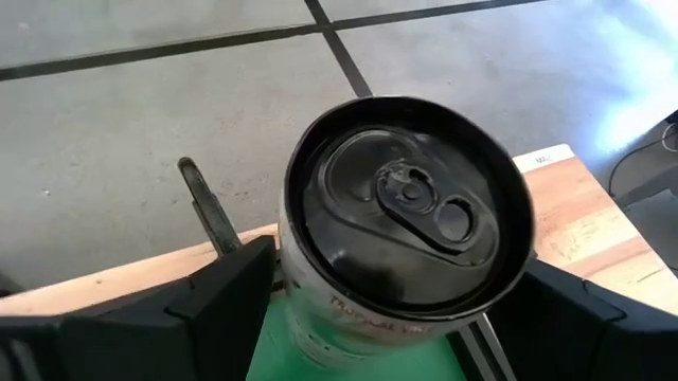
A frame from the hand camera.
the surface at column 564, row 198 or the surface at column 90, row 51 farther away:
the surface at column 90, row 51
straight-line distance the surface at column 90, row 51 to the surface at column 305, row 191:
1619 millimeters
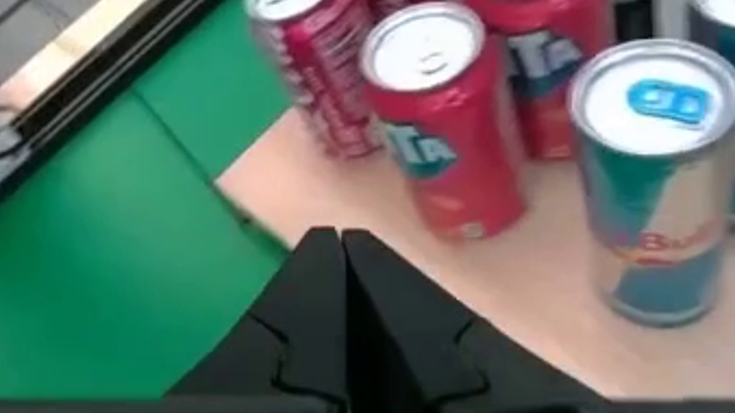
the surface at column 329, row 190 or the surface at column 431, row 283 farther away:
the surface at column 329, row 190
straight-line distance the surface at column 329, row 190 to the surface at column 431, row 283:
364 millimeters
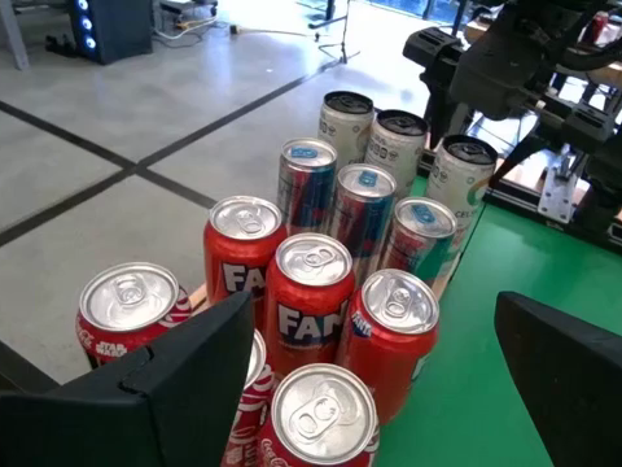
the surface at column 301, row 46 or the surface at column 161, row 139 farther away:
the surface at column 301, row 46
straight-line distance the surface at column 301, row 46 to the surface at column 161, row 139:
1970 millimeters
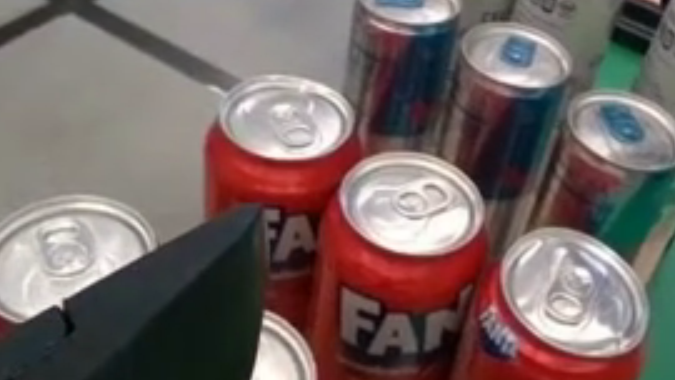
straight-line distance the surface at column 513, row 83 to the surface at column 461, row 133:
39 millimeters
